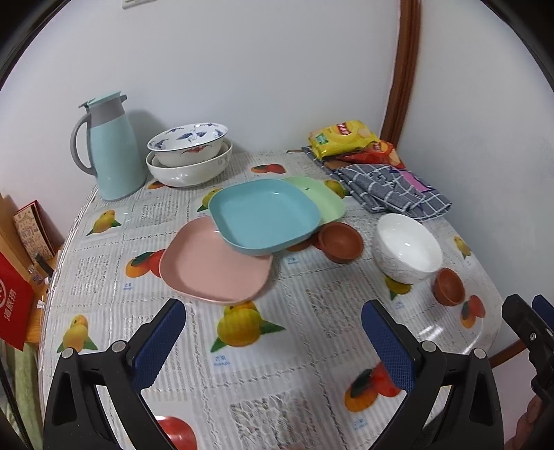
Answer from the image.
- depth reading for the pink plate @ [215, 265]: 0.281 metres
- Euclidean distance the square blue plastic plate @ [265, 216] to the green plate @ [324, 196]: 0.146 metres
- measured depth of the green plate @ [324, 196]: 0.395 metres
